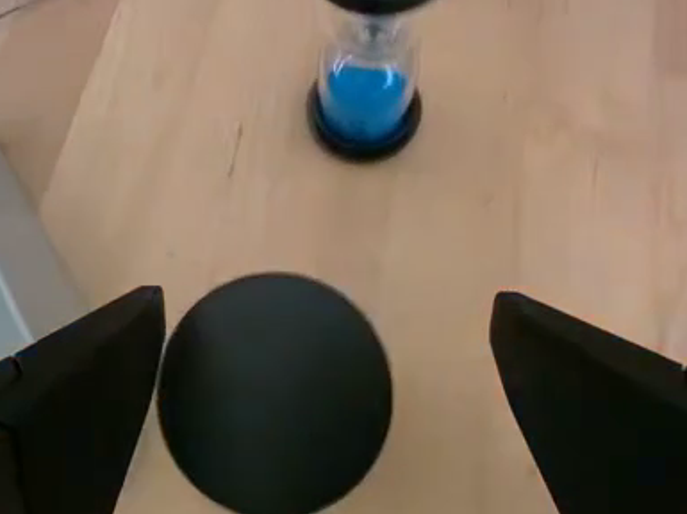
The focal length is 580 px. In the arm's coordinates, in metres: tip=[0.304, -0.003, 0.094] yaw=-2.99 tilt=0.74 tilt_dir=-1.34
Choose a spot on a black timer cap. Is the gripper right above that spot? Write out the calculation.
Black timer cap: pixel (275, 395)
Spot straight below the gripper: (324, 318)
Offset right in the picture ≈ -0.010 m
Offset up in the picture ≈ -0.015 m
Picture right, in the arm's axes = (cos(yaw), sin(yaw)) = (cos(-2.99), sin(-2.99)) = (-0.989, -0.151)
Picture up, in the arm's axes = (-sin(yaw), cos(yaw)) = (0.151, -0.989)
Move = offset right * picture right + offset up * picture up = -0.010 * (-0.989, -0.151) + (-0.015) * (0.151, -0.989) = (0.008, 0.016) m
New position = tip + move = (0.304, -0.003) + (0.008, 0.016) = (0.312, 0.013) m
Distance to move = sqrt(0.008^2 + 0.016^2) = 0.018 m
Lined up (within 0.02 m)? 0.018 < 0.02, so yes
